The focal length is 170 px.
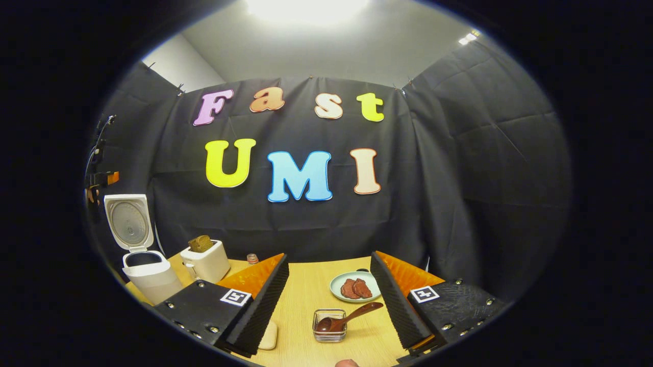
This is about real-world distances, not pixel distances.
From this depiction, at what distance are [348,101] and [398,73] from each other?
1622 mm

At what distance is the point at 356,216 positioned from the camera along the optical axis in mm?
897

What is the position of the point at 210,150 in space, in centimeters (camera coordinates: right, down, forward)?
(-70.2, -24.2, 77.6)

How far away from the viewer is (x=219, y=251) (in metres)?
0.52

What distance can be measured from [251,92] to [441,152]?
127.0cm

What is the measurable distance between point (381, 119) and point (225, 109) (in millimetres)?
1074

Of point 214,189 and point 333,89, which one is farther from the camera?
point 333,89

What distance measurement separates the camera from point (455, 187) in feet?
2.14

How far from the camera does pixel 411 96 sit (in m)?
1.01

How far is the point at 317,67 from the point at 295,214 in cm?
225.9

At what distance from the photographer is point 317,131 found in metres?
0.93

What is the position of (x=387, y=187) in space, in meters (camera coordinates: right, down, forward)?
(0.361, 0.007, 0.946)

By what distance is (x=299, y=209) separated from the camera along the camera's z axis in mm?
861

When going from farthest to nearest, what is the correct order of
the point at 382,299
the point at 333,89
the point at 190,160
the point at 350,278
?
1. the point at 333,89
2. the point at 190,160
3. the point at 350,278
4. the point at 382,299

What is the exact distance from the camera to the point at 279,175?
86.4 cm

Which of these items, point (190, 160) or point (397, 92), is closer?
point (190, 160)

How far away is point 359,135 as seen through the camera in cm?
98.2
